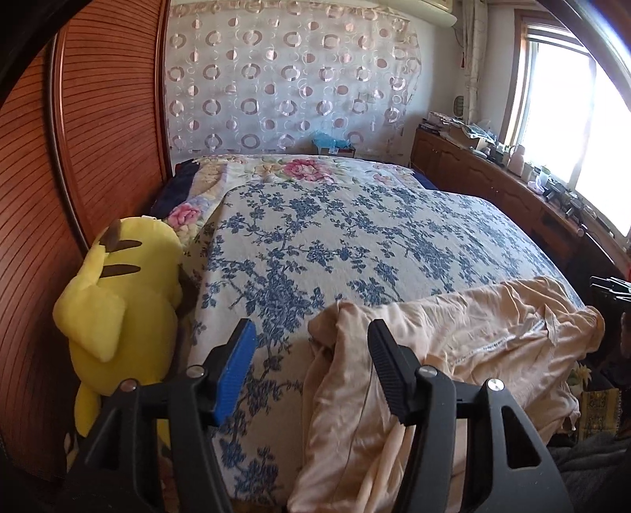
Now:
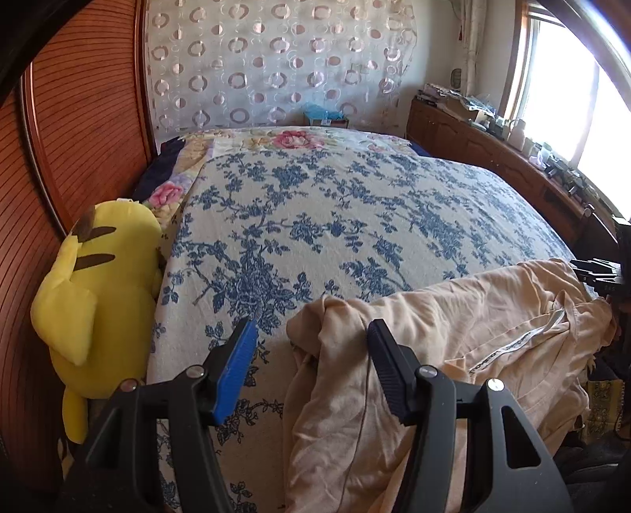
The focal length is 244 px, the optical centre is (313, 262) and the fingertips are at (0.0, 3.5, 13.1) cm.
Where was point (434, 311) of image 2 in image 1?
[421, 317]
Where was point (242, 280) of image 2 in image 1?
[269, 292]
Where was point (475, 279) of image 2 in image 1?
[459, 295]
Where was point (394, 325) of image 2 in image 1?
[388, 325]
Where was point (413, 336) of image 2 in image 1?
[405, 333]
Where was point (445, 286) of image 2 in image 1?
[432, 299]
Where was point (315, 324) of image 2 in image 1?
[331, 321]
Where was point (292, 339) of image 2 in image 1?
[311, 334]
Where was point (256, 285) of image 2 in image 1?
[281, 296]
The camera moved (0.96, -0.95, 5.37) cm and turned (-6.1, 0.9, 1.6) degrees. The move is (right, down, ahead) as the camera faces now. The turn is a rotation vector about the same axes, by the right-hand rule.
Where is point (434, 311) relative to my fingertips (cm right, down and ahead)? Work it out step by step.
In image 1: (421, 317)
Lens distortion: large, but it has little effect on this depth
With the camera's turn undone = (421, 317) rotated by (6.1, -0.9, -1.6) degrees = (416, 287)
Shift in y = 287 - 311 = -24 px
Pixels from centre = 287 - 262 = 25 px
Depth = (focal length · move down - pixels from centre · move ahead) / shift = (244 · (-0.95) - 25 · 5.37) / (-24) = (-231.8 - 134.25) / (-24) = -366.05 / (-24) = 15.3 cm
Right of the camera ≈ 8.5 cm
Down from the camera ≈ 3.4 cm
Offset = (right, down, depth) - fingertips = (8.5, 3.4, 15.3) - (0.0, 3.5, 13.1) = (8.5, -0.1, 2.2) cm
Is that point where the fingertips would close? no
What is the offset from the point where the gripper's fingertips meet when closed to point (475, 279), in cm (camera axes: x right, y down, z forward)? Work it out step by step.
In image 1: (459, 295)
Lens distortion: too large to triangulate
Estimated depth ≈ 19.9 cm
Right of the camera ≈ 15.8 cm
Down from the camera ≈ 1.7 cm
Offset = (right, down, depth) - fingertips = (15.8, 1.7, 19.9) - (0.0, 3.5, 13.1) = (15.8, -1.8, 6.8) cm
Is that point where the fingertips would close? no
